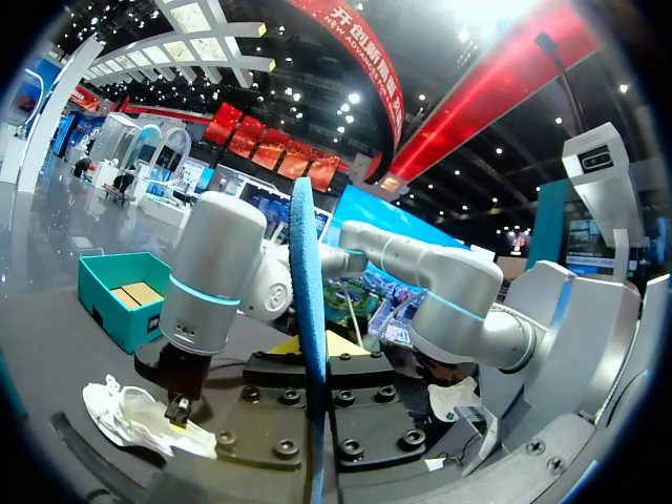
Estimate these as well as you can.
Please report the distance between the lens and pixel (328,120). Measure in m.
5.945

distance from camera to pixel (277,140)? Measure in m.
6.599

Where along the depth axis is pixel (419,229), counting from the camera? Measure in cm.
230.0

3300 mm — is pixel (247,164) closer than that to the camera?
No

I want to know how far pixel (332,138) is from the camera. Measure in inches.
263.8

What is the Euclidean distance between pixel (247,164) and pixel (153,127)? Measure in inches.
131.5

